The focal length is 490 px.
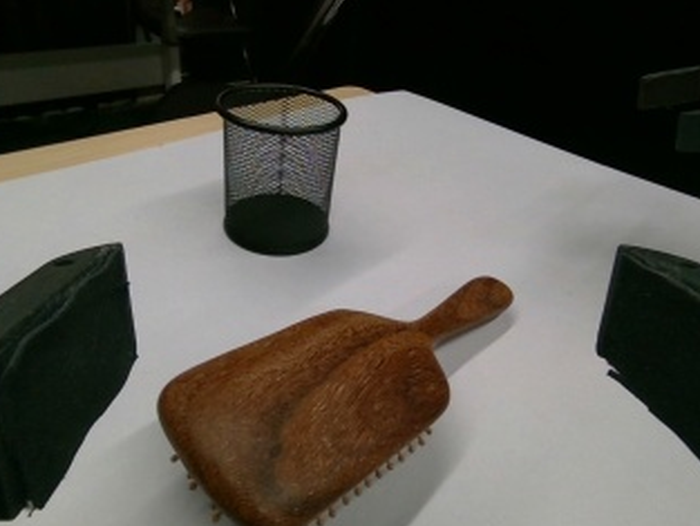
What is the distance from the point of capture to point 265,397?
193 mm

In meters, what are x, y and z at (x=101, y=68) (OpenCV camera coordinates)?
(-0.837, -0.656, 1.601)

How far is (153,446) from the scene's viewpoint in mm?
225

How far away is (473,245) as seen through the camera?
1.327 feet

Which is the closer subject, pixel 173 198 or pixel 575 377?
pixel 575 377

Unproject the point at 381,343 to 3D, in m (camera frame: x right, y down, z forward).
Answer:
(0.015, 0.039, 0.239)

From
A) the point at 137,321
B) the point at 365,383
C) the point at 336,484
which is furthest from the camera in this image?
the point at 137,321

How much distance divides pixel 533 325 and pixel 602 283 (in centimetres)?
9.4

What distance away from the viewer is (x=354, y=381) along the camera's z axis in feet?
0.700

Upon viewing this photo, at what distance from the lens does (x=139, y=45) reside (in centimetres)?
166.5

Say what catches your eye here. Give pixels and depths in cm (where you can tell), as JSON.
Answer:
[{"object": "brush", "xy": [309, 415], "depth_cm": 19.2}, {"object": "mesh cup", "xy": [280, 166]}]

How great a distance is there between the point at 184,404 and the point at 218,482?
0.034 metres

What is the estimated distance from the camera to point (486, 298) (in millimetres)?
308

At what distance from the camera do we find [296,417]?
0.189m

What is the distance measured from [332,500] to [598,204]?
1.436 feet

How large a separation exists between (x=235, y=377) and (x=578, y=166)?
20.33 inches

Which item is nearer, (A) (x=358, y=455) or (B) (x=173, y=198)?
(A) (x=358, y=455)

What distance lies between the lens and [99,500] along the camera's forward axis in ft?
0.661
